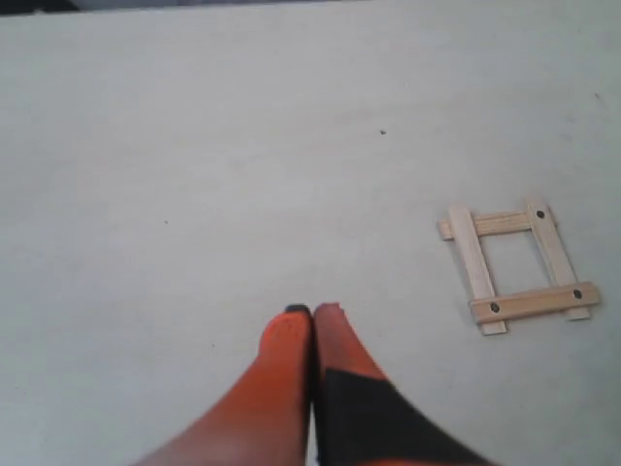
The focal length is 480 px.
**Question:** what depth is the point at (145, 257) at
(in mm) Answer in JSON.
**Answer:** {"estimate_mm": 374}

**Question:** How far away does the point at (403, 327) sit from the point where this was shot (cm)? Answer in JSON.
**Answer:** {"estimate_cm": 37.0}

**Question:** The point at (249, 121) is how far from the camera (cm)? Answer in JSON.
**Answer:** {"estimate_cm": 45.4}

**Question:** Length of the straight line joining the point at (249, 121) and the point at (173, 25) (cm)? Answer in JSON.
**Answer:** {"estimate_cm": 14.8}

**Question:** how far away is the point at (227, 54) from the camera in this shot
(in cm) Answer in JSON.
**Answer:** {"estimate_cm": 49.4}

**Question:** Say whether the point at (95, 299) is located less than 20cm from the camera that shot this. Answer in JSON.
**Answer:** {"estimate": false}

